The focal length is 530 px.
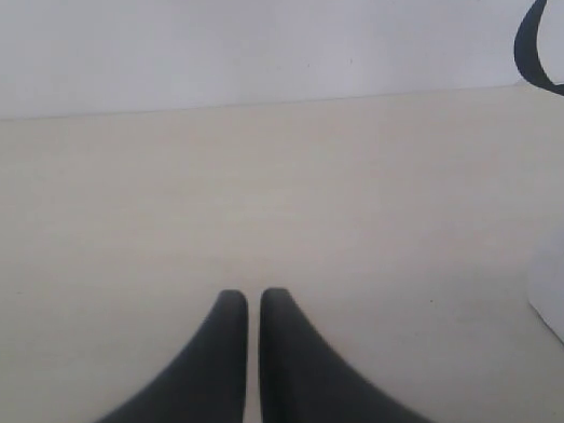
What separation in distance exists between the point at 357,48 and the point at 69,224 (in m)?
0.342

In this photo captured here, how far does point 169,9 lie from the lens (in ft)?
1.678

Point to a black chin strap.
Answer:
(526, 49)

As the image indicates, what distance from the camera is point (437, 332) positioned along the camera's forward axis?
29.8 cm

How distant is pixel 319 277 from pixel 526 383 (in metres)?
0.124

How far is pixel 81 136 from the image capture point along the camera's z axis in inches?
20.70

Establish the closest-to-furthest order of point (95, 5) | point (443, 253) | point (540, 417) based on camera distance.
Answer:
point (540, 417), point (443, 253), point (95, 5)

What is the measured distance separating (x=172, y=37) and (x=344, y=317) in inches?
13.91

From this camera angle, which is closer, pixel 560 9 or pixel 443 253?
pixel 443 253

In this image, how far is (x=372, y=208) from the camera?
1.311 ft

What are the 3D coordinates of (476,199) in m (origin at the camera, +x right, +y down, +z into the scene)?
(0.145, -0.009, 0.407)

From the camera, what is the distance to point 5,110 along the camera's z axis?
0.550 m

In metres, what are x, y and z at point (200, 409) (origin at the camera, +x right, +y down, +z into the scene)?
(-0.010, 0.025, 0.068)

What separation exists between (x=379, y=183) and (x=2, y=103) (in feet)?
1.304

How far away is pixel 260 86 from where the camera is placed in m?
0.569

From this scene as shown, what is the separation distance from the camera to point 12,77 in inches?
20.88

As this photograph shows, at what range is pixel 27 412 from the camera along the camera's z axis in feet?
0.854

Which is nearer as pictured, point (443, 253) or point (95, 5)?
point (443, 253)
